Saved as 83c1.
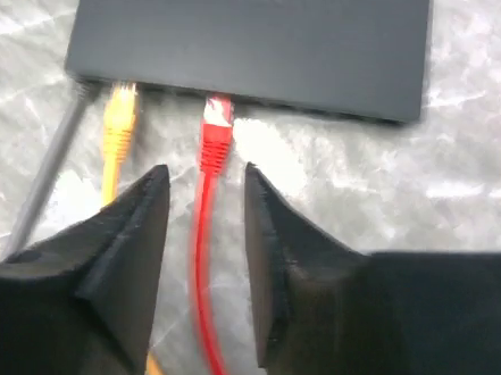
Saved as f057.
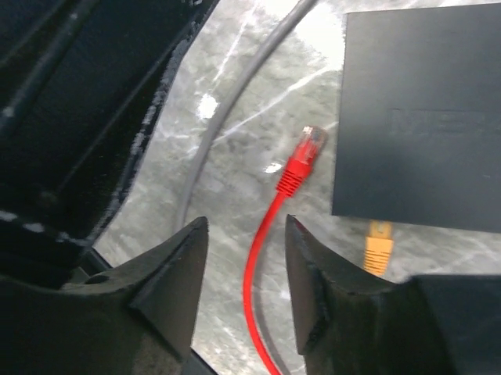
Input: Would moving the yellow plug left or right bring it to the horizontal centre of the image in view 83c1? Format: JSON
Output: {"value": "right"}
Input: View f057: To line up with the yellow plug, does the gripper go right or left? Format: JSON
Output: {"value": "right"}
